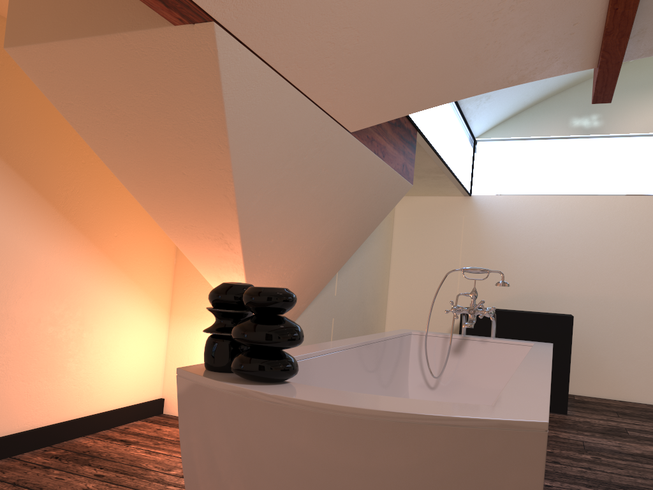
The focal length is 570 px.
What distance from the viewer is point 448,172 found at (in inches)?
190

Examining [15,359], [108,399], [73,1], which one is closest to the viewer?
[73,1]

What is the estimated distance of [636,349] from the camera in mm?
5225

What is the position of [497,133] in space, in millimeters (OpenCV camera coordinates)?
(1768, -1388, 5857)

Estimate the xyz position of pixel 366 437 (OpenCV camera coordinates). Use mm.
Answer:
(73, 306, 1019)

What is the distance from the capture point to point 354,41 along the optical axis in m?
1.89

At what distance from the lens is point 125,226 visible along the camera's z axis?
3.14 meters

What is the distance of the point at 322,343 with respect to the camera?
2.09 meters

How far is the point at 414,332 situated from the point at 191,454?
1.94 meters

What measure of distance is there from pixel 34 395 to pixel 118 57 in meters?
1.73

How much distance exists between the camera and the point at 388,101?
239 cm

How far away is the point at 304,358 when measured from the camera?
1.72 m

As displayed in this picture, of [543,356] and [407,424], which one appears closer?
[407,424]

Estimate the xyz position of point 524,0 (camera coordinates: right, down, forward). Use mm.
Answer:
(721, -973, 2057)

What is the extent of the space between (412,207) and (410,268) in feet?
2.18

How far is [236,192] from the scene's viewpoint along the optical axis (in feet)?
7.19

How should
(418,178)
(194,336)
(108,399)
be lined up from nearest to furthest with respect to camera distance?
(108,399), (194,336), (418,178)

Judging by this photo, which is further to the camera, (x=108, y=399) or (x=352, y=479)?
(x=108, y=399)

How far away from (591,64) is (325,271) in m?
1.85

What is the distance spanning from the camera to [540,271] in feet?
18.3

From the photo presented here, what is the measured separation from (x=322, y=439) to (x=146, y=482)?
5.34 ft

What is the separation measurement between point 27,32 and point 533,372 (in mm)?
1896

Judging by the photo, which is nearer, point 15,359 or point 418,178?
point 15,359
